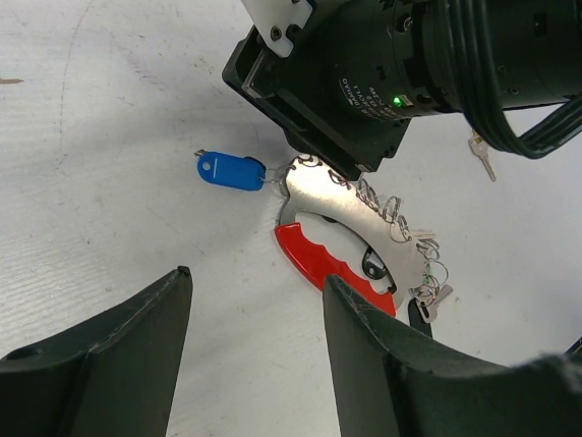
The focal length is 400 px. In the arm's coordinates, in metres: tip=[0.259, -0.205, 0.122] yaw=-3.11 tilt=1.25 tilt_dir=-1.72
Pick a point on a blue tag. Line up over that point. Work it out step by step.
Blue tag: pixel (232, 171)
Going straight down, the gripper lands at: (176, 313)
Gap right in the picture ≈ 0.027 m
Gap up in the picture ≈ 0.095 m
Picture right, in the arm's axes = (cos(yaw), sin(yaw)) = (cos(-3.11), sin(-3.11)) = (-1.000, -0.032)
Picture up, in the arm's axes = (-sin(yaw), cos(yaw)) = (0.032, -1.000)
Move = gap right × picture right + gap up × picture up = 0.027 × (-1.000, -0.032) + 0.095 × (0.032, -1.000) = (-0.024, -0.096) m
Goal = tip + move = (0.259, -0.205) + (-0.024, -0.096) = (0.235, -0.301) m
Distance to move = √((-0.024)² + (-0.096)²) = 0.099 m
Already lined up (within 0.02 m)? 0.099 ≥ 0.02, so no
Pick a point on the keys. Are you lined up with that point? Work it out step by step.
Keys: pixel (431, 291)
Going straight down, the gripper lands at: (176, 313)
Gap right in the picture ≈ 0.219 m
Gap up in the picture ≈ 0.033 m
Picture right, in the arm's axes = (cos(yaw), sin(yaw)) = (cos(-3.11), sin(-3.11)) = (-1.000, -0.032)
Picture up, in the arm's axes = (-sin(yaw), cos(yaw)) = (0.032, -1.000)
Move = gap right × picture right + gap up × picture up = 0.219 × (-1.000, -0.032) + 0.033 × (0.032, -1.000) = (-0.218, -0.040) m
Goal = tip + move = (0.259, -0.205) + (-0.218, -0.040) = (0.041, -0.245) m
Distance to move = √((-0.218)² + (-0.040)²) = 0.222 m
Lined up (within 0.02 m)? 0.222 ≥ 0.02, so no
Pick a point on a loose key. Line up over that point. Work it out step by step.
Loose key: pixel (481, 154)
Going straight down, the gripper lands at: (176, 313)
Gap right in the picture ≈ 0.316 m
Gap up in the picture ≈ 0.190 m
Picture right, in the arm's axes = (cos(yaw), sin(yaw)) = (cos(-3.11), sin(-3.11)) = (-1.000, -0.032)
Picture up, in the arm's axes = (-sin(yaw), cos(yaw)) = (0.032, -1.000)
Move = gap right × picture right + gap up × picture up = 0.316 × (-1.000, -0.032) + 0.190 × (0.032, -1.000) = (-0.310, -0.200) m
Goal = tip + move = (0.259, -0.205) + (-0.310, -0.200) = (-0.051, -0.405) m
Distance to move = √((-0.310)² + (-0.200)²) = 0.369 m
Already lined up (within 0.02 m)? 0.369 ≥ 0.02, so no
